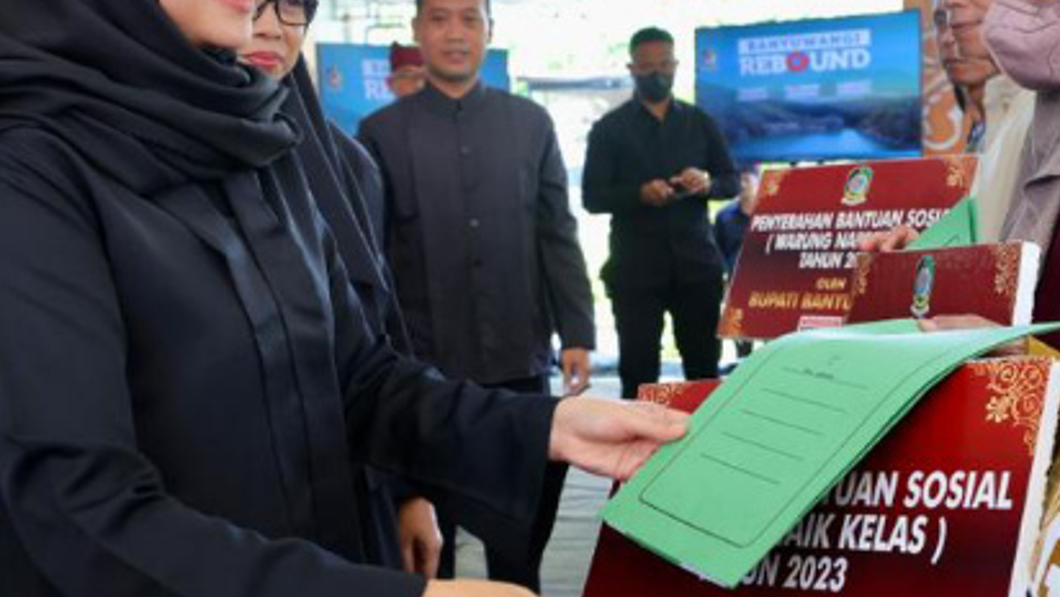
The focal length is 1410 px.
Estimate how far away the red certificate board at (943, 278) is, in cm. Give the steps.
Edges: (852, 281), (1035, 285)
True size ≈ 21.5 cm
Apparent size = √((1035 − 852)² + (285 − 281)²) = 183 px
Distance = focal length × true size ÷ apparent size = 1410 × 21.5 ÷ 183 = 165.7 cm
